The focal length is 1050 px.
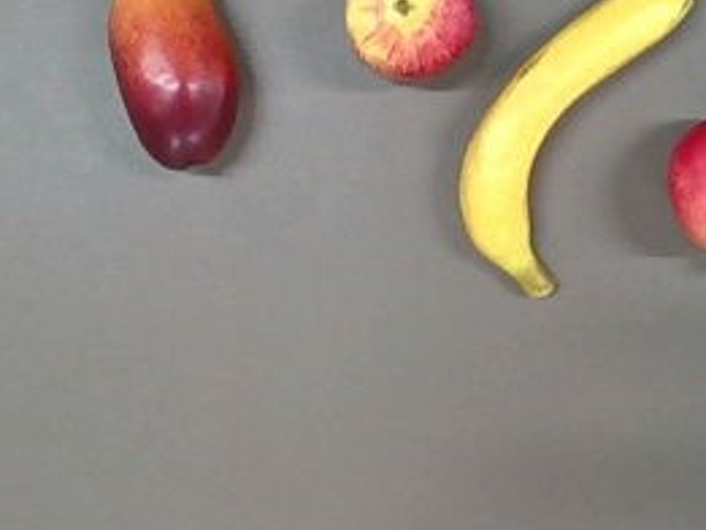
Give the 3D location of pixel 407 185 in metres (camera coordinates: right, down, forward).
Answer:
(0.032, -0.047, 0.629)

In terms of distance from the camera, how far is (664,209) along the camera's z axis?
617 millimetres

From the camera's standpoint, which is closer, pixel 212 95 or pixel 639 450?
pixel 212 95

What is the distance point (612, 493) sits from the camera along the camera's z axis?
2.078ft

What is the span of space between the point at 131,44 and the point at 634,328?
1.089 ft

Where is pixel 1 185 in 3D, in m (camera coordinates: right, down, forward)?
(-0.217, -0.048, 0.649)

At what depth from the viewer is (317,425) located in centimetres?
64.6

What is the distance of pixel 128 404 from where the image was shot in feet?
2.150

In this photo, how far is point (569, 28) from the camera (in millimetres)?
584

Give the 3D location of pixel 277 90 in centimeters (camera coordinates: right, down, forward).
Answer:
(-4.5, -10.2, 63.0)

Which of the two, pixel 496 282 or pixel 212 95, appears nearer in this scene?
pixel 212 95

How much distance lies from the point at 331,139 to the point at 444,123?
6.8cm

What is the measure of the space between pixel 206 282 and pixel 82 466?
0.145m

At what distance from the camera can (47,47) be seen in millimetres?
639

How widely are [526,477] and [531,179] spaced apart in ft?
0.593

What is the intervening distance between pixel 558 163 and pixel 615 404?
148 mm

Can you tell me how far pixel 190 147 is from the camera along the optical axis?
59.2cm

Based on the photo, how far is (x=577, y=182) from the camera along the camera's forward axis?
2.035ft

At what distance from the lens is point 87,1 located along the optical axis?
24.99 inches

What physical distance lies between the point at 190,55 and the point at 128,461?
25.7cm
